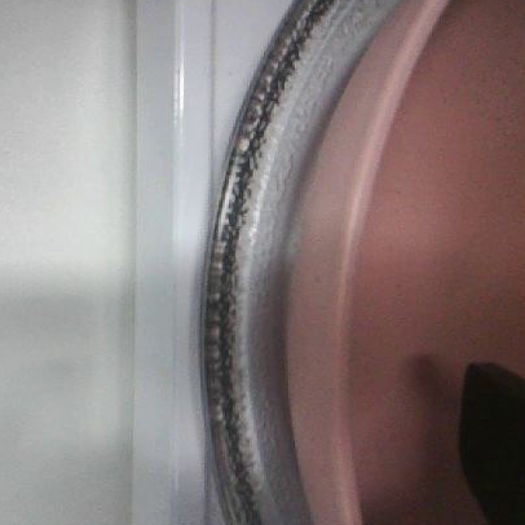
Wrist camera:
Which side edge of the image, right or left, would the pinkish plate seen at (415, 223) reach first if pushed sideways along the shortest route out? Answer in JSON. -> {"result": "right"}
If a hand at the photo's centre retreats from the pinkish plate seen at (415, 223), does it go left or right? Answer in JSON. -> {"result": "left"}
